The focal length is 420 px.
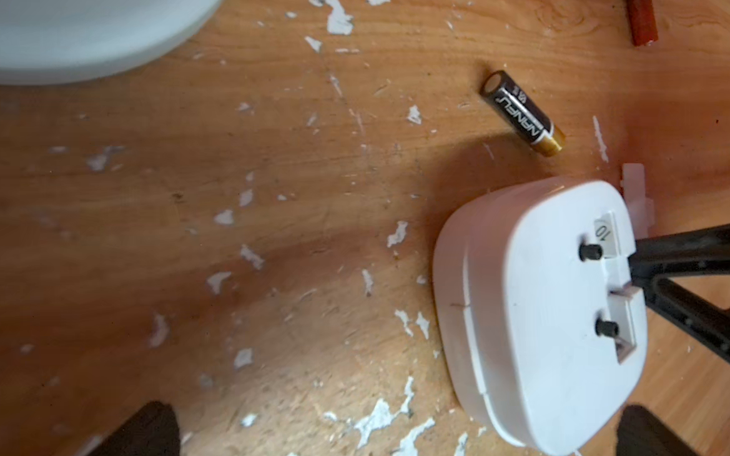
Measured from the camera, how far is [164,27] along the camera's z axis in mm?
104

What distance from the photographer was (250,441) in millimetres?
133

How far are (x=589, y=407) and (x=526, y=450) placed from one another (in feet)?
0.171

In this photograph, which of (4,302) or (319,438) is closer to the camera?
(4,302)

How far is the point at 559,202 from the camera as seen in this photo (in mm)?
148

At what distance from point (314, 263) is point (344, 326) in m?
0.024

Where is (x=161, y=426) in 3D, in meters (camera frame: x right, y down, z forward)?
(-0.042, 0.038, 0.096)

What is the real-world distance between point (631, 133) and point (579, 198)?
14.2 centimetres

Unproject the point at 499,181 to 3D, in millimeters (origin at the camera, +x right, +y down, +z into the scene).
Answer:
(63, -21, 189)

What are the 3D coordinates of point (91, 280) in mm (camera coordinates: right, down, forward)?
(-67, 11, 113)

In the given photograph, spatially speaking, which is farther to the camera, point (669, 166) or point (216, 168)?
point (669, 166)

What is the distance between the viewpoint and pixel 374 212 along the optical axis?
155mm

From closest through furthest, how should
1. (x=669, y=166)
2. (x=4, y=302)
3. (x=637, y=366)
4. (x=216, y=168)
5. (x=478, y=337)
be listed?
(x=4, y=302) < (x=216, y=168) < (x=478, y=337) < (x=637, y=366) < (x=669, y=166)

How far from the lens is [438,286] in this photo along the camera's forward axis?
163 mm

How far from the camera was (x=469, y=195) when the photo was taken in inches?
7.06

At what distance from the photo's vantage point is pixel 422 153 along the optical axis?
0.543 ft

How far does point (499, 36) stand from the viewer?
0.189 m

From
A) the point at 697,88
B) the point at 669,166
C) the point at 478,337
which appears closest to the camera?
the point at 478,337

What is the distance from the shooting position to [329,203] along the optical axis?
5.71 inches

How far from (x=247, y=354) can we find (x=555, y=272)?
4.18 inches

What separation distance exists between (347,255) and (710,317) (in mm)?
178

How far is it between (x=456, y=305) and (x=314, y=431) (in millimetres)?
61
